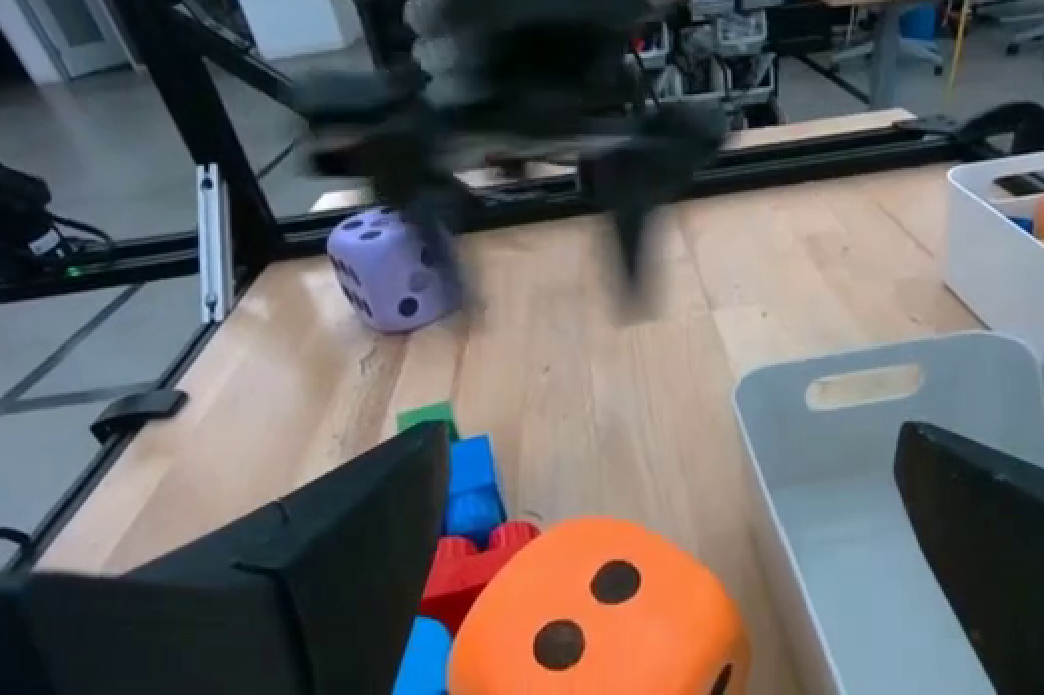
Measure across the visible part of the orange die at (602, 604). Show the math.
Physical size ≈ 8.8 cm
Edges: (473, 604), (736, 604)
Size in the image = 736 - 473 = 263 px
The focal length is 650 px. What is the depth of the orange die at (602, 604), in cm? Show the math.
Depth = focal length × physical size / size in the image = 650 × 8.8 / 263 = 21.7 cm
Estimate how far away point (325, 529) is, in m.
0.068
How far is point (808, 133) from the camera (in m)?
0.750
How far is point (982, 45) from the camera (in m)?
3.811
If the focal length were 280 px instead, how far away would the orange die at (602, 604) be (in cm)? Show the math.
Depth = focal length × physical size / size in the image = 280 × 8.8 / 263 = 9.4 cm
